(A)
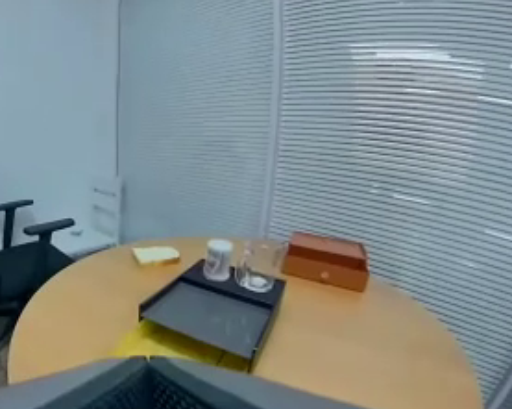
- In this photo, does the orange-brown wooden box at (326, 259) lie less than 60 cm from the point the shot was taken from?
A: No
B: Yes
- A
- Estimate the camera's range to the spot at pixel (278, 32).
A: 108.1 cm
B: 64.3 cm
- A
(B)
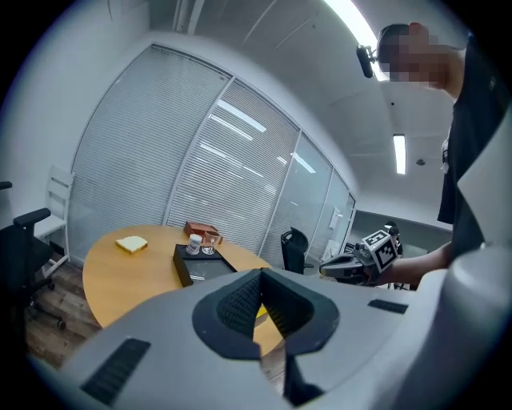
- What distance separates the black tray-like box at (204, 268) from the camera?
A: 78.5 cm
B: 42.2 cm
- B
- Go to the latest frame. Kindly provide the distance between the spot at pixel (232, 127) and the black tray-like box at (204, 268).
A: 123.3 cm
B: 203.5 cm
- A
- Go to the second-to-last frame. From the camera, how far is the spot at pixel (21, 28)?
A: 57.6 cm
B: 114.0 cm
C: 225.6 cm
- B
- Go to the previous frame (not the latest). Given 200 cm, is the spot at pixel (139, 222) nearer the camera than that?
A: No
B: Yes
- B
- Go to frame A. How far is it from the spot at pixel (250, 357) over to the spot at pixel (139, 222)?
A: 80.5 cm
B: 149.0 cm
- B
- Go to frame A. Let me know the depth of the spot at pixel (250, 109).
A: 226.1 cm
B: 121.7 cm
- B
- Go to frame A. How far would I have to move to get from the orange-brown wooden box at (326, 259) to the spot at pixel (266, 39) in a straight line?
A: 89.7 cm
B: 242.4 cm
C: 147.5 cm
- A
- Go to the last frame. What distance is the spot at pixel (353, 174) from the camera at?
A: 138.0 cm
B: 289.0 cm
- B
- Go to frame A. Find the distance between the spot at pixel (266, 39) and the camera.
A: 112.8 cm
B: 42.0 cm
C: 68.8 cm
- A
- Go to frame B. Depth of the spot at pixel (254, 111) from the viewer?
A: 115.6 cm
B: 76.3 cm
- A
